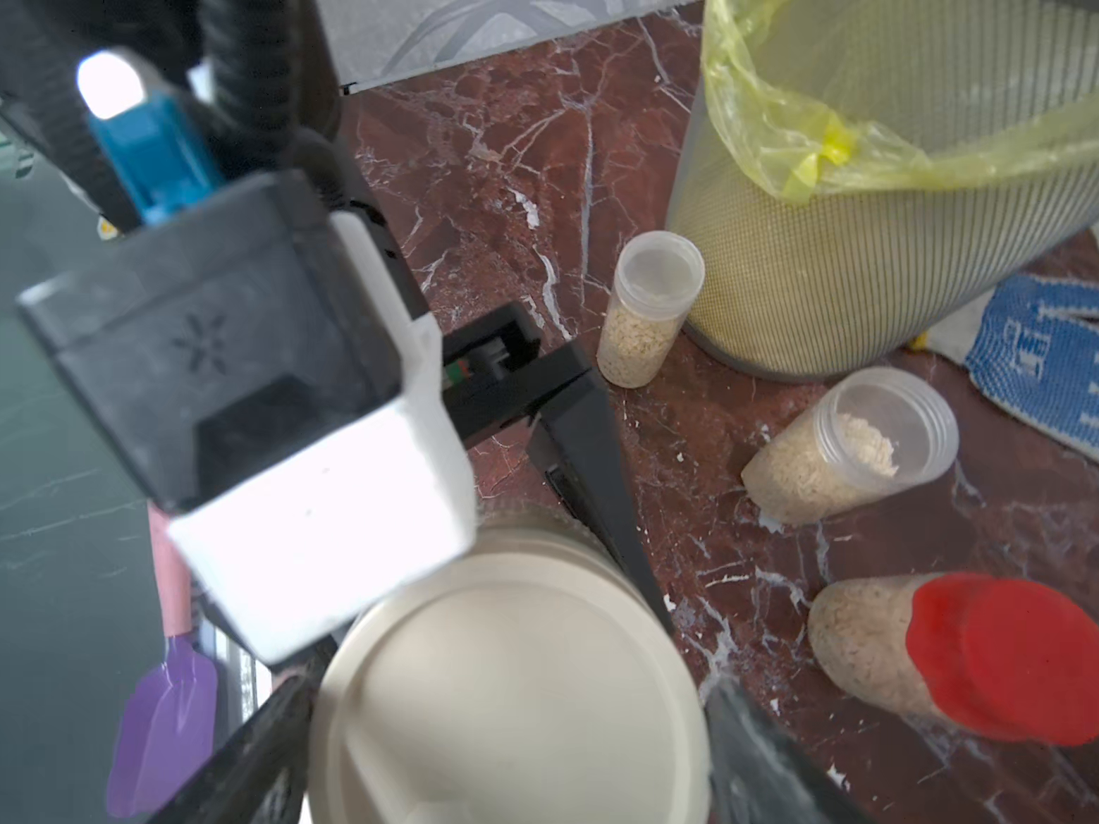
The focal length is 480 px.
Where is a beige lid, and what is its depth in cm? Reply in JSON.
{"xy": [507, 724], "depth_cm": 9.7}
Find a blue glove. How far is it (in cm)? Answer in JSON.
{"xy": [1014, 354], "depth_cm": 38.0}
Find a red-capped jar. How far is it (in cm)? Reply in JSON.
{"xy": [972, 650], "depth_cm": 21.6}
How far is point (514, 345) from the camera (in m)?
0.135
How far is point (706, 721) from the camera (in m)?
0.092
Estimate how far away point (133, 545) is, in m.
0.398
